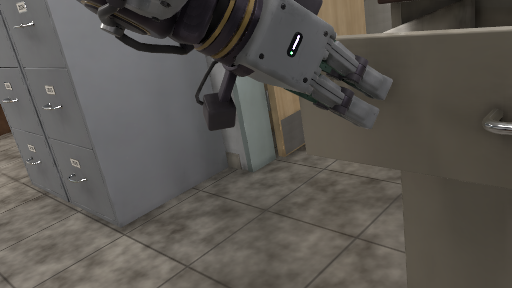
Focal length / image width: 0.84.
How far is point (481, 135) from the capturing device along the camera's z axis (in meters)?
0.394

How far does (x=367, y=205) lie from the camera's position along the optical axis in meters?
1.602

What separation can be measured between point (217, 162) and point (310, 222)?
0.694 m

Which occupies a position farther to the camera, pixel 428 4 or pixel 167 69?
pixel 167 69

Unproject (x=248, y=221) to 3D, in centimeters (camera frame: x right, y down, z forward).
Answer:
(-2.8, 29.3, 164.2)

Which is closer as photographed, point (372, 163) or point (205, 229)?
point (372, 163)

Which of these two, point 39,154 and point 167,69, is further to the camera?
point 39,154

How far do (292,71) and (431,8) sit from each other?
54.4cm

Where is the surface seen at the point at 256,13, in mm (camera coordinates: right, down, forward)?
(0, -93, 308)

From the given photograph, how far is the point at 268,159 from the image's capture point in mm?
2119

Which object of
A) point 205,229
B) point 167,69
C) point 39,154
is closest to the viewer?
point 205,229

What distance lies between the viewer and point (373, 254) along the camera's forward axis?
1.331 meters

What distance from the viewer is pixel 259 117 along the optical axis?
2.036 m

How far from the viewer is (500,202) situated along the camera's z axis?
0.659m

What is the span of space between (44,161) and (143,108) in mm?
702

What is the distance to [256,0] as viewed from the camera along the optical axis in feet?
1.020

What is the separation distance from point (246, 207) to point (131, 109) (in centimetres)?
60.4

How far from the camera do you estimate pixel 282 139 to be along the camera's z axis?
82.68 inches

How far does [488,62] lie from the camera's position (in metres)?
0.367

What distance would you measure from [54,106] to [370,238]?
1.322m

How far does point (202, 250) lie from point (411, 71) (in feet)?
4.026

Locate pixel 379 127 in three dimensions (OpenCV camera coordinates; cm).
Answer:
(13.2, -1.8, 46.3)

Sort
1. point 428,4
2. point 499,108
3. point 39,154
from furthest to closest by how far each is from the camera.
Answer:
point 39,154, point 428,4, point 499,108
